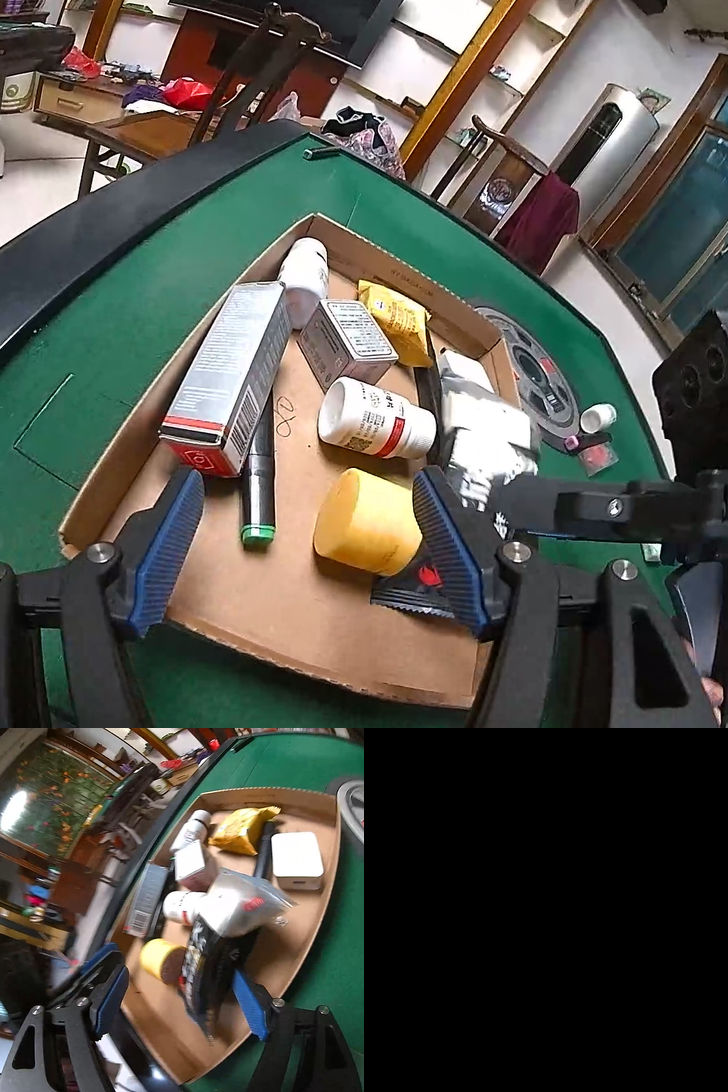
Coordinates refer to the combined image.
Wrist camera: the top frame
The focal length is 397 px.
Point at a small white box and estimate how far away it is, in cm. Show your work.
Location: (349, 342)
Endpoints: (309, 365), (377, 325)
Size in the image = sqrt((377 - 309)**2 + (365 - 325)**2) = 79 px
Actual size ~ 4.6 cm
Distance from the camera = focal length * actual size / size in the image = 397 * 4.6 / 79 = 23.1 cm
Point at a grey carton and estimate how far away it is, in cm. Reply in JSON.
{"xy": [234, 380], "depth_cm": 15.8}
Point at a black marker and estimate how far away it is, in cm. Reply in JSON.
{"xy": [259, 490], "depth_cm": 15.7}
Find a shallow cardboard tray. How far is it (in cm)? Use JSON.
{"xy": [118, 483], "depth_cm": 13.3}
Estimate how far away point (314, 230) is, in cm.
31.9
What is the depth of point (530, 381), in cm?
39.3
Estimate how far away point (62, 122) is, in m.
1.737
